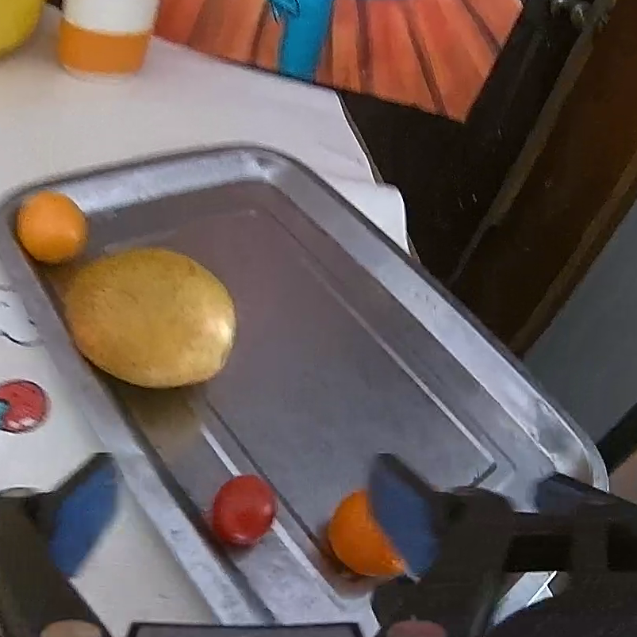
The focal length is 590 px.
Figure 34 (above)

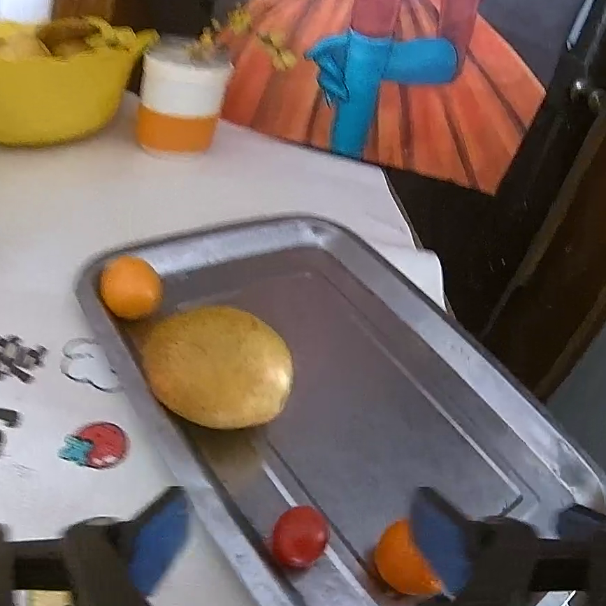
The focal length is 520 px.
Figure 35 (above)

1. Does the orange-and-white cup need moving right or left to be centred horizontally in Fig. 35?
right
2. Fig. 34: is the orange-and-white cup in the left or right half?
left
